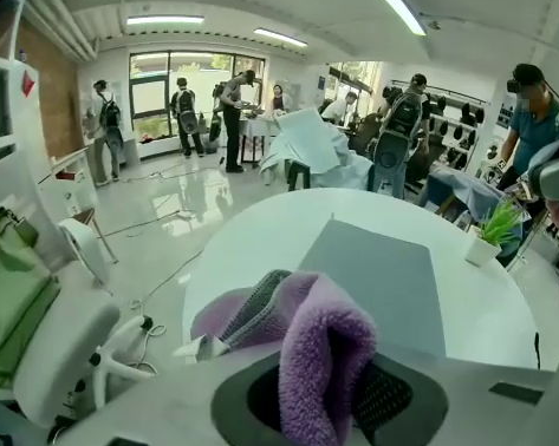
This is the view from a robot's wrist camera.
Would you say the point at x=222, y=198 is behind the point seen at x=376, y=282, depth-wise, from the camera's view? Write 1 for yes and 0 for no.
1

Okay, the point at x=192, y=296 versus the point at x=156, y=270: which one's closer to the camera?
The point at x=192, y=296

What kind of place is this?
An indoor workroom or lab

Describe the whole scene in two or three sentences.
A purple and grey cloth is held by a gripper in front of a round white table with a grey mat and a small potted plant on it. Behind it, several people, some wearing caps and backpacks, stand around a bright room with large windows and ceiling lights. Cables run across the shiny floor, and a white chair is on the left.

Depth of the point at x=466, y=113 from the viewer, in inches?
68.5 in

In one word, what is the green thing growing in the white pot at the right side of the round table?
Plant

